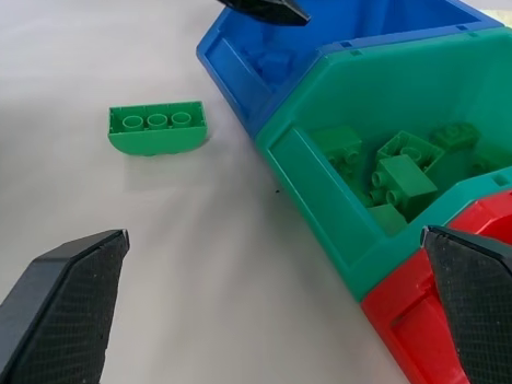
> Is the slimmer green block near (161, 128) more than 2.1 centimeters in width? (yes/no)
yes
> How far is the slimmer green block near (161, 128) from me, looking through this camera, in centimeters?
around 27.9 centimeters
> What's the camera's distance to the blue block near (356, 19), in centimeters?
around 35.5 centimeters
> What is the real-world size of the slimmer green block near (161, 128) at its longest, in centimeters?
around 6.2 centimeters
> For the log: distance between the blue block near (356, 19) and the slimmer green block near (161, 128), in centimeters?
around 19.3 centimeters
